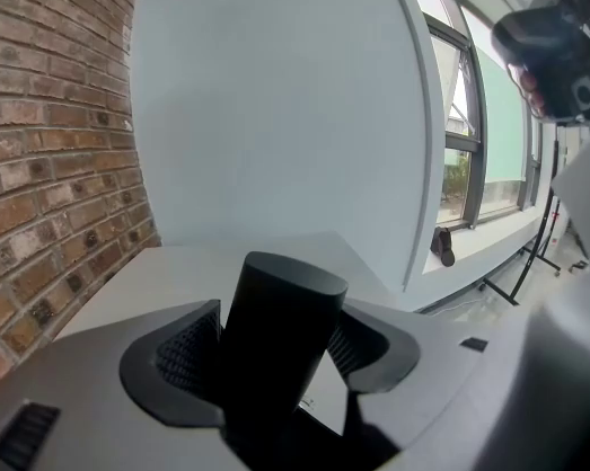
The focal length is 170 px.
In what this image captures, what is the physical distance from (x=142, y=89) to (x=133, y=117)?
97 millimetres

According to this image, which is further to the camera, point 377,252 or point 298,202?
point 377,252

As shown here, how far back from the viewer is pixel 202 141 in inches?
16.14

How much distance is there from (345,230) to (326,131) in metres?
0.352

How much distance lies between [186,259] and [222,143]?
0.347 m

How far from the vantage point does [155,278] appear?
31.1 centimetres

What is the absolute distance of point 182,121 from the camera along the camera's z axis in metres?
0.369

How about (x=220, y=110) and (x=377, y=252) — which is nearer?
(x=220, y=110)

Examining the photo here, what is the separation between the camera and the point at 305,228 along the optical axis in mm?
594

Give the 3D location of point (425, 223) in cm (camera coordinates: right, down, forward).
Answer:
(57.4, -4.1, 66.4)

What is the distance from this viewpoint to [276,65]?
354mm

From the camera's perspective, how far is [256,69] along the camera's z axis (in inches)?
13.72

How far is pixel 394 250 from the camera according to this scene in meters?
0.727

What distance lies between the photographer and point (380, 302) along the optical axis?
281mm

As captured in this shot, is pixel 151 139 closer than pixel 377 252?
Yes

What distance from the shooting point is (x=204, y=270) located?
35.5 cm

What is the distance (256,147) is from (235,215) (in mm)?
230

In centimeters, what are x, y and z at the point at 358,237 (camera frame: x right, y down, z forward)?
(24.6, 0.9, 65.4)

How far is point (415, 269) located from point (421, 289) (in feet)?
0.632

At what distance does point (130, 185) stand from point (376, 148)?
804mm

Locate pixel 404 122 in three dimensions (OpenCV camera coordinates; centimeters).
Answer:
(41.0, -39.6, 49.3)
